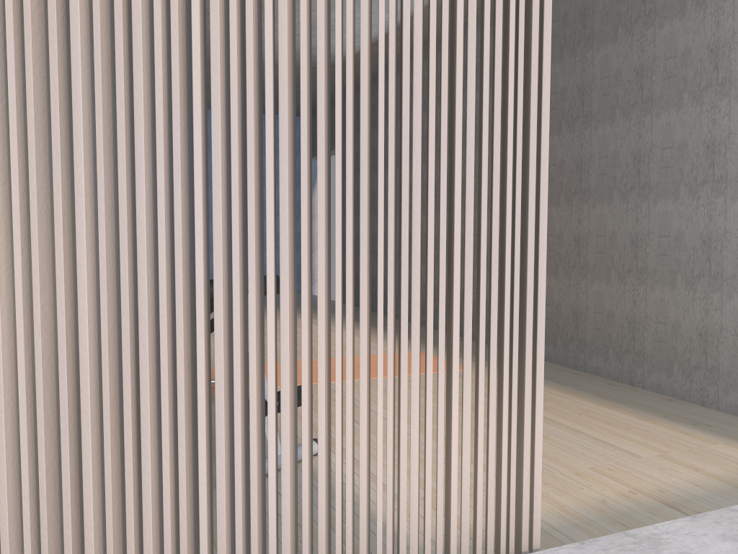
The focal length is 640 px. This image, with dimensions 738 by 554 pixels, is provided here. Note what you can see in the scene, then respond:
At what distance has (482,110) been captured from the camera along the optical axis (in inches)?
49.4

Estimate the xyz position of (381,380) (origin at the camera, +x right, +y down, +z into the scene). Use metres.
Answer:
(0.02, 0.19, 1.20)

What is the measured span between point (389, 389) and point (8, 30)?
0.85 metres

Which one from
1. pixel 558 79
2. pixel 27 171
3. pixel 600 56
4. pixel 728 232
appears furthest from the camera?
pixel 558 79

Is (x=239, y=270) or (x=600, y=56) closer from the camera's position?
(x=239, y=270)

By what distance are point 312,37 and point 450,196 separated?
5.24m

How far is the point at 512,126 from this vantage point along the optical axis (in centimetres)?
128

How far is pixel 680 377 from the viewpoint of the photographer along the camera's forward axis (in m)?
3.58

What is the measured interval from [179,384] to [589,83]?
3867 millimetres

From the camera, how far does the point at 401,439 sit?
123 cm

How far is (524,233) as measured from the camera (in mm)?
1341

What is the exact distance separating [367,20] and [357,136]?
6883 mm

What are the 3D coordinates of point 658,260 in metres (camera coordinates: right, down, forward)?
(1.68, -0.09, 3.70)

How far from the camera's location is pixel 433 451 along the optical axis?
2.72 meters

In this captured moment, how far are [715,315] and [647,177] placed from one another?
0.90 meters

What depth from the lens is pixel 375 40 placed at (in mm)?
6119

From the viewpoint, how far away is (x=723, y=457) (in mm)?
2661

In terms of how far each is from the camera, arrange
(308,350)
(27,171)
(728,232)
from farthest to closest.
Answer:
(728,232) → (308,350) → (27,171)

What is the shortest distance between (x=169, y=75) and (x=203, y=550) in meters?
0.80

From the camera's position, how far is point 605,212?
408cm

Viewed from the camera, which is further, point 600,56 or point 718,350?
point 600,56

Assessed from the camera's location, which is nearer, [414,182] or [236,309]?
[236,309]

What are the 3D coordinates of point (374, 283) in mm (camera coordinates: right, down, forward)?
(64, 81, 7534)
